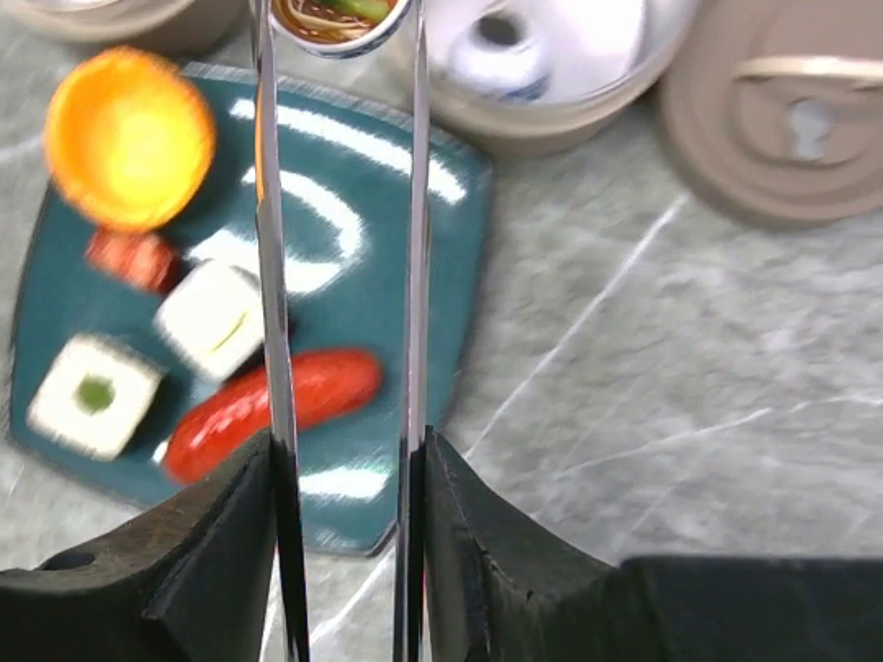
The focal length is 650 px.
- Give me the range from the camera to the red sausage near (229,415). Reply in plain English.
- About 0.248 meters from the camera.
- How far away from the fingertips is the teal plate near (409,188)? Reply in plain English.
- Roughly 0.143 meters.
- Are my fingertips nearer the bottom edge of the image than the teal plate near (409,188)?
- Yes.
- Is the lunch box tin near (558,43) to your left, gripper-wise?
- no
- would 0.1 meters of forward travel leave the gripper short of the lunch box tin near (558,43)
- yes
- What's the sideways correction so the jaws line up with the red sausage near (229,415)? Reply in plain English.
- Best guess: 0.050 meters left.
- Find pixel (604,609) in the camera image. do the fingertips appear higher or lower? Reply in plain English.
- In the camera image, the fingertips appear higher than pixel (604,609).
